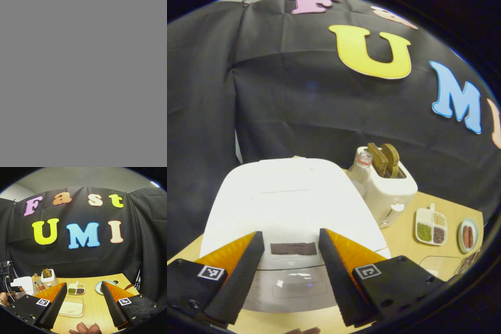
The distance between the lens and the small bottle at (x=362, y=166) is 33.6 cm.
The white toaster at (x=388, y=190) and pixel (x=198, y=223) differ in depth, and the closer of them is the white toaster at (x=388, y=190).
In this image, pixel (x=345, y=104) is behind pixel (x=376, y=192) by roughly 21.2 cm.
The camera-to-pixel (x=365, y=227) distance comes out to 19.1 cm.
